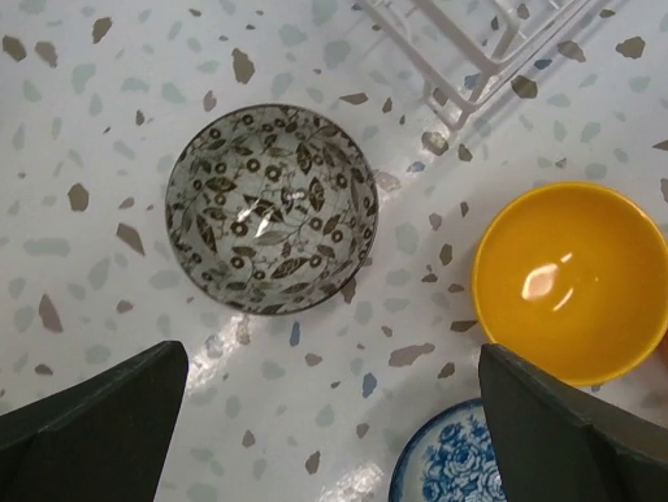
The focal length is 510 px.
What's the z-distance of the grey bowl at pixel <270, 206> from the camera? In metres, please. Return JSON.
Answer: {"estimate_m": 0.330}
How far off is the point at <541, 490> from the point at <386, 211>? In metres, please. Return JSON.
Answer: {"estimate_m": 0.250}
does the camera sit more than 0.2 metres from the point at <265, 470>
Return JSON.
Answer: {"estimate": true}
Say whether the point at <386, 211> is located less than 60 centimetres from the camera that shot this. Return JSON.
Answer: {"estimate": true}
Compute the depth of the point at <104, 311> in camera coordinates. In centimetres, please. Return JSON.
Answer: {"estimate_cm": 34.1}
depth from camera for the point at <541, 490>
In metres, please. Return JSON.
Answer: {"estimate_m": 0.095}
